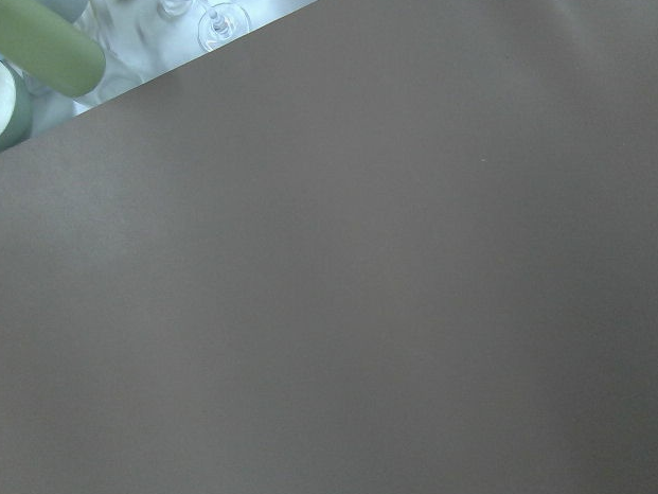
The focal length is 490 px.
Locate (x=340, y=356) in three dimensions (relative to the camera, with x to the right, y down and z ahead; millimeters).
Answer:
(11, 102, 458)

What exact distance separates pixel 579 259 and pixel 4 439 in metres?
0.594

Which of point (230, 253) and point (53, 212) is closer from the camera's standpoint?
point (230, 253)

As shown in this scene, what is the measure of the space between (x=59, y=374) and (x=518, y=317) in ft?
1.494

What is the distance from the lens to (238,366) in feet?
1.554

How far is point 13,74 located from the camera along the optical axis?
24.33 inches

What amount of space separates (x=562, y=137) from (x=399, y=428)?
29.9 centimetres

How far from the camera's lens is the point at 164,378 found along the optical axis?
485 millimetres

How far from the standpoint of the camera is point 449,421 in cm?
43.6

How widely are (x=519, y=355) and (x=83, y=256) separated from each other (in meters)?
0.439

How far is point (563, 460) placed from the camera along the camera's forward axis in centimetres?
41.8

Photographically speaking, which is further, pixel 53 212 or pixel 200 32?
pixel 200 32

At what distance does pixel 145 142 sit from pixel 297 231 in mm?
188

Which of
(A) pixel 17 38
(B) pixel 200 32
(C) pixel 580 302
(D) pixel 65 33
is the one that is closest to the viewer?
(C) pixel 580 302

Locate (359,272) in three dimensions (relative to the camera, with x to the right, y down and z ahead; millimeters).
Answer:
(29, 24, 461)

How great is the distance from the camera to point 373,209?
464mm

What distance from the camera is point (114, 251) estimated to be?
0.506 m

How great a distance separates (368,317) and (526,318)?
0.139 m

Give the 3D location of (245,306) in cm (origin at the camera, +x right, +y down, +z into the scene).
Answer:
(-8.1, 5.8, 47.8)

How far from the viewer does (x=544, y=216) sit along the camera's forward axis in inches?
17.23

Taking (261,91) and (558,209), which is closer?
(558,209)

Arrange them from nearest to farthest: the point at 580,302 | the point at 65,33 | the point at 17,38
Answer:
the point at 580,302, the point at 17,38, the point at 65,33

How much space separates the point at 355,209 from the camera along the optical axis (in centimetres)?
46.7
